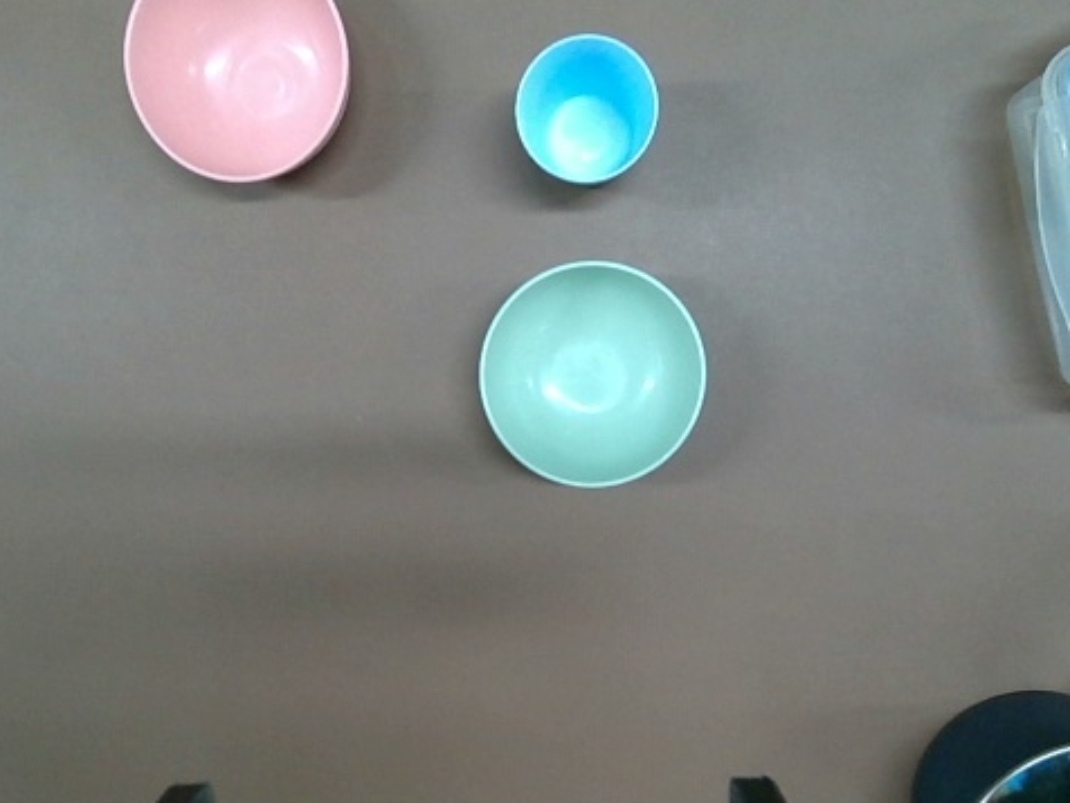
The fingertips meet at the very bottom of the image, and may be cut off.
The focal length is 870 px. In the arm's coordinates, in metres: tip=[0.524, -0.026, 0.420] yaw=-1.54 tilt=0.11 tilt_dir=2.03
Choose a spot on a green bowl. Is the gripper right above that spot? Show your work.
Green bowl: pixel (592, 374)
Spot straight below the gripper: (574, 468)
Gap right in the image ≈ 0.011 m
Gap up in the image ≈ 0.057 m
Image right, in the arm's axes = (cos(yaw), sin(yaw)) = (cos(-1.54), sin(-1.54)) = (0.031, -1.000)
Image up, in the arm's axes = (-sin(yaw), cos(yaw)) = (1.000, 0.031)
Move = gap right × image right + gap up × image up = 0.011 × (0.031, -1.000) + 0.057 × (1.000, 0.031) = (0.057, -0.009) m
Target = tip + move = (0.524, -0.026) + (0.057, -0.009) = (0.581, -0.035) m
Length of the move = √(0.057² + (-0.009)²) = 0.058 m
Lined up (within 0.02 m)? 0.058 ≥ 0.02, so no
